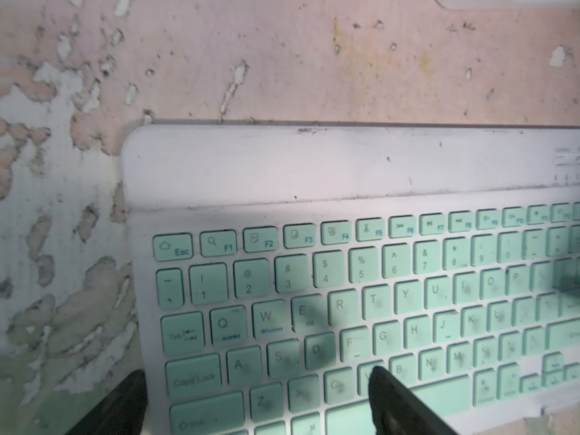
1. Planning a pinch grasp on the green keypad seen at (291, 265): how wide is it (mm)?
I'd estimate 14 millimeters.
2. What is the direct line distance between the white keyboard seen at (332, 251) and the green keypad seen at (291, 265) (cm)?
Looks like 1.8 centimeters.
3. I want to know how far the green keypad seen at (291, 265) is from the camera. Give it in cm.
Roughly 9.7 centimeters from the viewpoint.
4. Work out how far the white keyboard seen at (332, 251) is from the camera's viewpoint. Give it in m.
About 0.101 meters from the camera.
